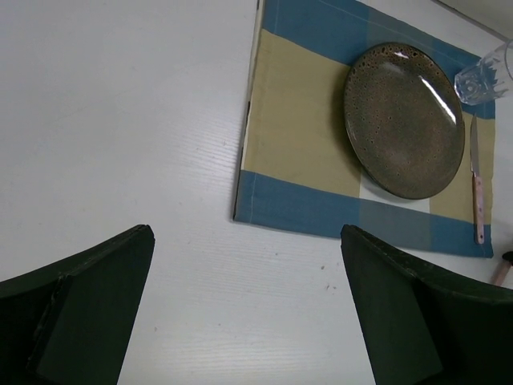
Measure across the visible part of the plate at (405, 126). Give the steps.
Physical size ≈ 23.9 cm
Opposite edges: (374, 47), (434, 194)
Size in the image = √((434 − 374)² + (194 − 47)²) = 159 px
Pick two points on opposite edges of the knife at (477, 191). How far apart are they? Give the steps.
Physical size ≈ 22.3 cm
Opposite edges: (473, 116), (481, 243)
Size in the image = √((481 − 473)² + (243 − 116)²) = 127 px
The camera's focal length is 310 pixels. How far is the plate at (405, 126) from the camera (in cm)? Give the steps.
Depth = focal length × physical size / size in the image = 310 × 23.9 / 159 = 46.6 cm
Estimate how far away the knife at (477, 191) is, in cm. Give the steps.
Depth = focal length × physical size / size in the image = 310 × 22.3 / 127 = 54.4 cm
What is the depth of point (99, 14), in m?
0.34
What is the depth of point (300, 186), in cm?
41.1
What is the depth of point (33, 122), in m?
0.31
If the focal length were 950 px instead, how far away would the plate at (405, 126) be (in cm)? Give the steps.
Depth = focal length × physical size / size in the image = 950 × 23.9 / 159 = 142.8 cm
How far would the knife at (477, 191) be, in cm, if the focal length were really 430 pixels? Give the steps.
Depth = focal length × physical size / size in the image = 430 × 22.3 / 127 = 75.5 cm
